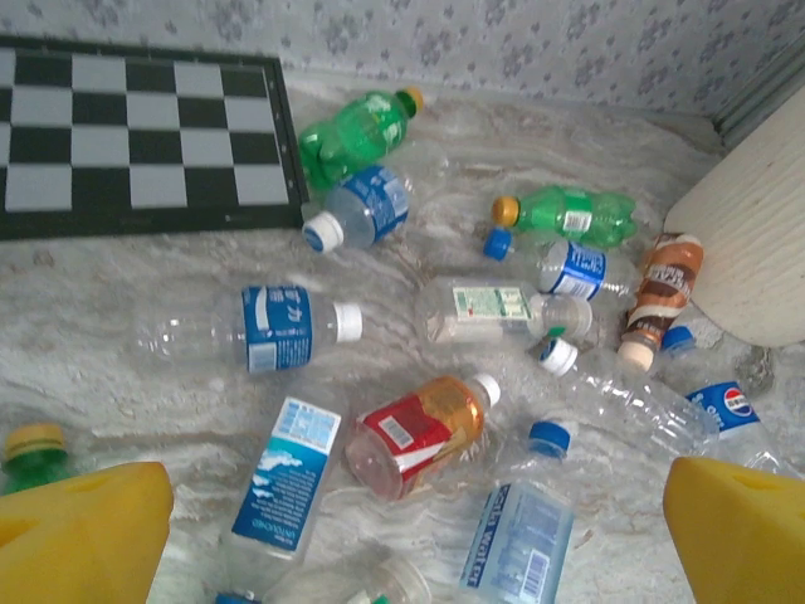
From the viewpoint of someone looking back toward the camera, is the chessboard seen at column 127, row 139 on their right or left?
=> Right.
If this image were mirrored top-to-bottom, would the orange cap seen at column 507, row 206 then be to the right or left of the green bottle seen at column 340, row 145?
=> Right.
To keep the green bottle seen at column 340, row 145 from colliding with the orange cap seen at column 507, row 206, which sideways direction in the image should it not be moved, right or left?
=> Right.
